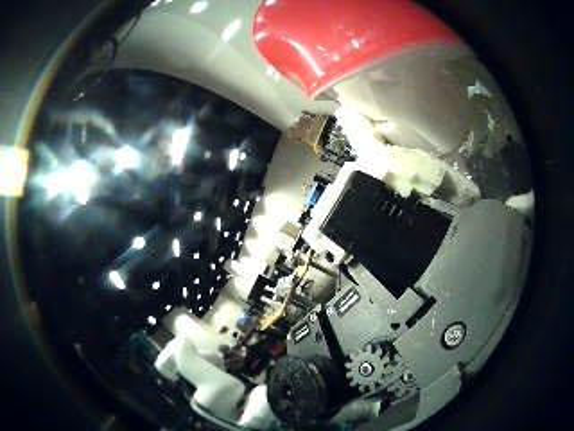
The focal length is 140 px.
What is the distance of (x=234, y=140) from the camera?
3.79 m

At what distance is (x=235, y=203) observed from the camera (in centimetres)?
537.7

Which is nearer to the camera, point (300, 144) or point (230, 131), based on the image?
point (230, 131)

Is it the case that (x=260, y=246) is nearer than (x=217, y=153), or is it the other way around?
(x=217, y=153)

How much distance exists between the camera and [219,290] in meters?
6.77

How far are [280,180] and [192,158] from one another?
12.925 feet

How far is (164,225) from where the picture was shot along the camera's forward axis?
2827mm

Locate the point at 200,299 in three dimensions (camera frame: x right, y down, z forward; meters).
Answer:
(-4.266, 4.325, 5.380)

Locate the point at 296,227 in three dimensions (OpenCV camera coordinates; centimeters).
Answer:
(53.0, 63.8, 604.2)

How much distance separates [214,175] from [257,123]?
2395 millimetres

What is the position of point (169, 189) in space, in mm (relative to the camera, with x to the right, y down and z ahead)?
(-2800, -569, 2639)

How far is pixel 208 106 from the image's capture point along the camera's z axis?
2460 mm

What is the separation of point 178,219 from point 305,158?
5.19m

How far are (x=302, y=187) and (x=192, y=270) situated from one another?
568.1 centimetres

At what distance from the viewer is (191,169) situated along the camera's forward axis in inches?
117.57

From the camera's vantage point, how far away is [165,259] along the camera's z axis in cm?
315.5

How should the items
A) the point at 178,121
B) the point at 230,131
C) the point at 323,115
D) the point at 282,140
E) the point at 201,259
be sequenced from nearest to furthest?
1. the point at 323,115
2. the point at 178,121
3. the point at 230,131
4. the point at 201,259
5. the point at 282,140

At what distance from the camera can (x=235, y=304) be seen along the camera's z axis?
6232 mm

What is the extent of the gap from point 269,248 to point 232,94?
21.048ft

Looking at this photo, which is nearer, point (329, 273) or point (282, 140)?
point (329, 273)

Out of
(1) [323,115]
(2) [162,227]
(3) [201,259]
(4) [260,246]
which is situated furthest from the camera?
(4) [260,246]

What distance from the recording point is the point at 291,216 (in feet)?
20.50

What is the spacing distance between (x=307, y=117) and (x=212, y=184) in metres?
3.37
